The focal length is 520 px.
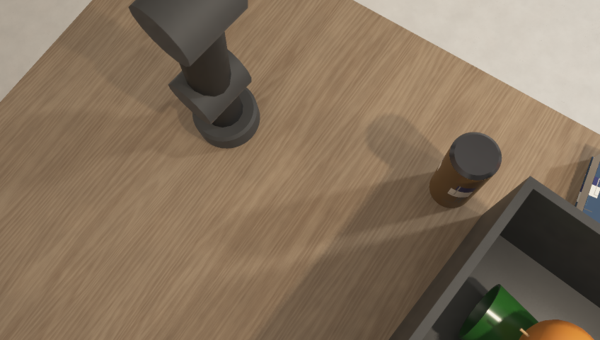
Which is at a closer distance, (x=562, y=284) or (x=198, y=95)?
(x=198, y=95)

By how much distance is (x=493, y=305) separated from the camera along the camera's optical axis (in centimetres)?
54.3

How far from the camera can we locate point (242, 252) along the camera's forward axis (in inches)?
25.84

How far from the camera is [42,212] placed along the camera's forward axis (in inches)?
27.19

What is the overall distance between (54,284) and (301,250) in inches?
12.48

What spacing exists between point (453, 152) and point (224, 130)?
291 millimetres

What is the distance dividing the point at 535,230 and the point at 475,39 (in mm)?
1257

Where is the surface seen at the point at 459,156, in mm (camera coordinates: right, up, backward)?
(165, 14, -536)

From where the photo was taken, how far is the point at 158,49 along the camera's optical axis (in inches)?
29.64

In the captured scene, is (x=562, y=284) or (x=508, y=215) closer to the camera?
(x=508, y=215)

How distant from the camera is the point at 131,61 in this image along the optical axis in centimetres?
75.1

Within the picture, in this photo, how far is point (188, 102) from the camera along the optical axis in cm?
59.1

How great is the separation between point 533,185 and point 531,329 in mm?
142

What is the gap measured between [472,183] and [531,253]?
14.7 cm

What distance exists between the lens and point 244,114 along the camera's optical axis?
67.5 centimetres

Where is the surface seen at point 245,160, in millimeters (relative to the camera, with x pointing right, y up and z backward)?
(-73, 13, -693)

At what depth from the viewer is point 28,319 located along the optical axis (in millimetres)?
650

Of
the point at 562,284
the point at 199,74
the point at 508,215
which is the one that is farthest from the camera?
the point at 562,284

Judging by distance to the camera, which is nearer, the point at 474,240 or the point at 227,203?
the point at 474,240

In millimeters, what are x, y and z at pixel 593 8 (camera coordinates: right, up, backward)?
(948, 522, -1675)

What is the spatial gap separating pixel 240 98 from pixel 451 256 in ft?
1.096

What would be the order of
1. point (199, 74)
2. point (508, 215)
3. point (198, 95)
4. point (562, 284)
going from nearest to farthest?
1. point (508, 215)
2. point (199, 74)
3. point (198, 95)
4. point (562, 284)

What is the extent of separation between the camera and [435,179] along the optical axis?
618mm
